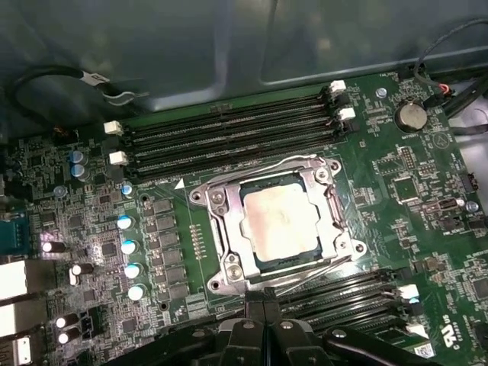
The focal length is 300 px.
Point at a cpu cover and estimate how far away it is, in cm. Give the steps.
Position in the image: (229, 229)
Edges: (214, 241), (340, 207)
Size in the image = √((340 − 214)² + (241 − 207)²) = 131 px
Physical size ≈ 8.2 cm
Distance = focal length × physical size ÷ size in the image = 300 × 8.2 ÷ 131 = 18.8 cm
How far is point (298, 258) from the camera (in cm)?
18.7
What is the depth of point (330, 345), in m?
0.104
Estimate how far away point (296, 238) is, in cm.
18.5
